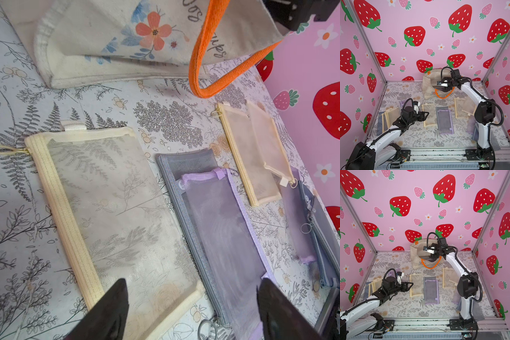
<question>can u tell if the grey-lilac pouch at <219, 230> is left or right of gripper
Answer in a sentence.</question>
<answer>To grasp the grey-lilac pouch at <219, 230>, the jaws have to slide right.</answer>
<question>How far is it, along the gripper's heading, from the fingertips to the grey-lilac pouch at <219, 230>, in m? Answer in a sentence.</question>
<answer>Looking down the gripper's axis, the fingertips are behind the grey-lilac pouch at <219, 230> by 0.166 m.</answer>
